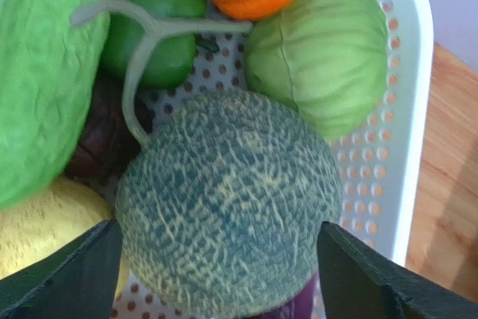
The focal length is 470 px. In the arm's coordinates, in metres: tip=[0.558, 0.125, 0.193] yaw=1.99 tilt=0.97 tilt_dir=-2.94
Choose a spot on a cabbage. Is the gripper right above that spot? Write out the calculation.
Cabbage: pixel (321, 50)
Going straight down, the gripper lands at: (180, 225)
Error right in the image ≈ 0.077 m
Error up in the image ≈ 0.089 m
Image right, in the arm's axes = (cos(yaw), sin(yaw)) = (cos(1.99), sin(1.99)) = (-0.407, 0.913)
Image up, in the arm's axes = (-sin(yaw), cos(yaw)) = (-0.913, -0.407)
Move = error right × image right + error up × image up = 0.077 × (-0.407, 0.913) + 0.089 × (-0.913, -0.407) = (-0.113, 0.034) m
Target = tip + move = (0.558, 0.125) + (-0.113, 0.034) = (0.445, 0.159) m
Distance to move = √((-0.113)² + 0.034²) = 0.118 m
Lined up (within 0.02 m)? 0.118 ≥ 0.02, so no
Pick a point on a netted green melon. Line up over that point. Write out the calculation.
Netted green melon: pixel (225, 198)
Going straight down, the gripper lands at: (180, 225)
Error right in the image ≈ 0.018 m
Error up in the image ≈ 0.013 m
Image right, in the arm's axes = (cos(yaw), sin(yaw)) = (cos(1.99), sin(1.99)) = (-0.407, 0.913)
Image up, in the arm's axes = (-sin(yaw), cos(yaw)) = (-0.913, -0.407)
Move = error right × image right + error up × image up = 0.018 × (-0.407, 0.913) + 0.013 × (-0.913, -0.407) = (-0.019, 0.011) m
Target = tip + move = (0.558, 0.125) + (-0.019, 0.011) = (0.539, 0.136) m
Distance to move = √((-0.019)² + 0.011²) = 0.022 m
Lined up to begin with (within 0.02 m)? 0.022 ≥ 0.02, so no
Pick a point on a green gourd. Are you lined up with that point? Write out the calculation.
Green gourd: pixel (30, 73)
Going straight down, the gripper lands at: (180, 225)
Error right in the image ≈ -0.063 m
Error up in the image ≈ 0.063 m
Image right, in the arm's axes = (cos(yaw), sin(yaw)) = (cos(1.99), sin(1.99)) = (-0.407, 0.913)
Image up, in the arm's axes = (-sin(yaw), cos(yaw)) = (-0.913, -0.407)
Move = error right × image right + error up × image up = -0.063 × (-0.407, 0.913) + 0.063 × (-0.913, -0.407) = (-0.032, -0.083) m
Target = tip + move = (0.558, 0.125) + (-0.032, -0.083) = (0.526, 0.042) m
Distance to move = √((-0.032)² + (-0.083)²) = 0.089 m
Lined up (within 0.02 m)? 0.089 ≥ 0.02, so no
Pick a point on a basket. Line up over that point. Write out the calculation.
Basket: pixel (409, 128)
Going straight down, the gripper lands at: (180, 225)
Error right in the image ≈ 0.144 m
Error up in the image ≈ 0.054 m
Image right, in the arm's axes = (cos(yaw), sin(yaw)) = (cos(1.99), sin(1.99)) = (-0.407, 0.913)
Image up, in the arm's axes = (-sin(yaw), cos(yaw)) = (-0.913, -0.407)
Move = error right × image right + error up × image up = 0.144 × (-0.407, 0.913) + 0.054 × (-0.913, -0.407) = (-0.108, 0.109) m
Target = tip + move = (0.558, 0.125) + (-0.108, 0.109) = (0.450, 0.234) m
Distance to move = √((-0.108)² + 0.109²) = 0.153 m
Lined up to begin with (within 0.02 m)? 0.153 ≥ 0.02, so no
